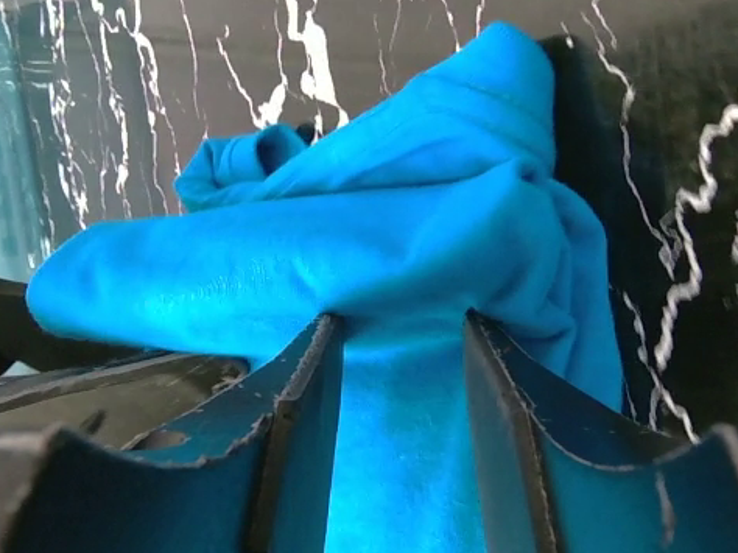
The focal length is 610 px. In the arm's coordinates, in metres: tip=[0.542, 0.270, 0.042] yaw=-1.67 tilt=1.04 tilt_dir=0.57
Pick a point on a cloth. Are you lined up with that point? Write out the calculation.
Cloth: pixel (425, 214)
Where the gripper would land if lowered vertically: (402, 324)
Gap right in the image: about 0.015 m
Gap up in the image: about 0.028 m
Image right, in the arm's axes = (cos(yaw), sin(yaw)) = (cos(-1.67), sin(-1.67)) = (-0.099, -0.995)
Image up, in the arm's axes = (-sin(yaw), cos(yaw)) = (0.995, -0.099)
Move = gap right * image right + gap up * image up = 0.015 * (-0.099, -0.995) + 0.028 * (0.995, -0.099) = (0.026, -0.018) m
Target = tip + move = (0.542, 0.270) + (0.026, -0.018) = (0.568, 0.252) m
Distance to move = sqrt(0.026^2 + (-0.018)^2) = 0.032 m
Lined up (within 0.02 m)? 0.032 >= 0.02, so no
